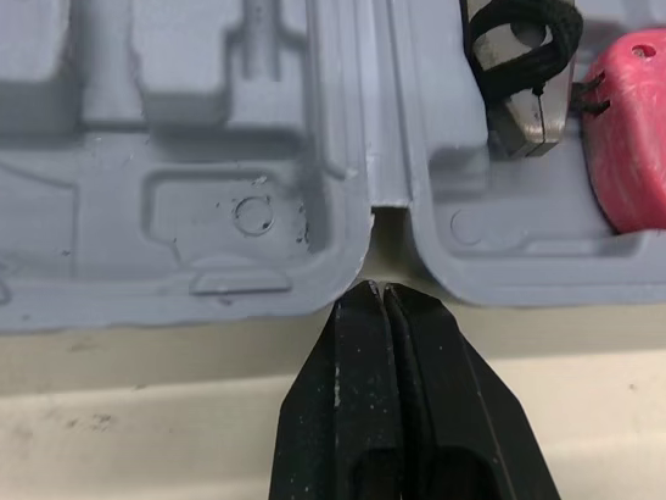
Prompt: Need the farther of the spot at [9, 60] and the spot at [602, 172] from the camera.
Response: spot at [602, 172]

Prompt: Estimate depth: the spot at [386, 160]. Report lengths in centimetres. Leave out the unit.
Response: 8.9

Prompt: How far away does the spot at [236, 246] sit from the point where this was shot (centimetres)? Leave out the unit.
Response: 9.1

